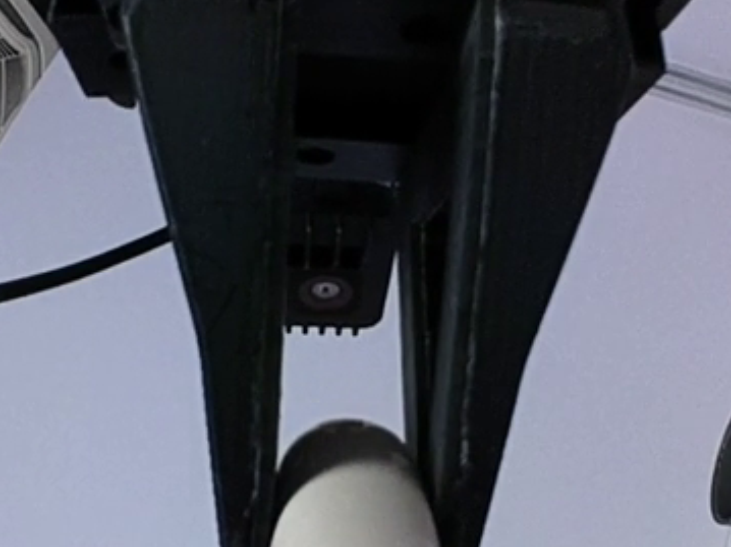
How much distance separates the camera from the spot at (196, 291)?
Options: 16.7 cm | 8.0 cm
Answer:
8.0 cm
Along the viewing direction, how far away is the spot at (273, 181)?
Options: 43.3 cm | 13.9 cm | 24.5 cm | 7.9 cm
Answer:
7.9 cm
The spot at (567, 66) and the spot at (68, 212): how much farther off is the second one?
Options: 68.5 cm | 34.6 cm | 48.6 cm
Answer:
68.5 cm
the depth at the spot at (19, 527)?
Options: 131.4 cm | 63.0 cm
Answer:
63.0 cm
Please report the distance between the lens and the spot at (489, 301).
Options: 4.6 cm | 8.4 cm
Answer:
8.4 cm
What's the depth to the spot at (620, 251)?
Options: 65.8 cm | 36.5 cm
Answer:
65.8 cm
